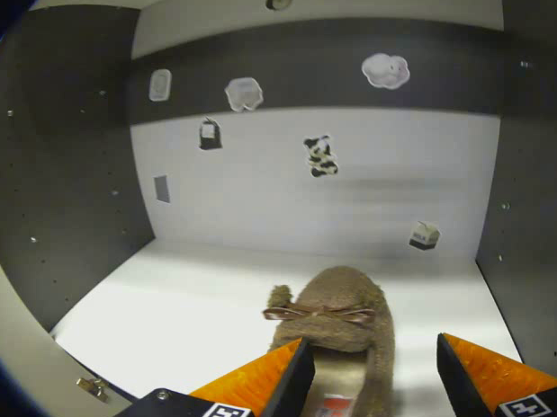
need distance the ribbon bow near 363,317 to the surface at 509,96
Roughly is fine.
Answer:
approx. 0.27 metres
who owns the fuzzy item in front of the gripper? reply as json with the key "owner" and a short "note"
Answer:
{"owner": null, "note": "can't tell who owns it from a photo"}
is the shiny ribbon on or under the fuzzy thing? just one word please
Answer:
on
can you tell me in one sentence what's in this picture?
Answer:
a gripper with orange fingers is over a brown fuzzy item with a ribbon on it, inside a white booth with dark side walls and small stickers on the back.
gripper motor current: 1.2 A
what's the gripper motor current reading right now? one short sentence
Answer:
the gripper motor current is 1.2 A.
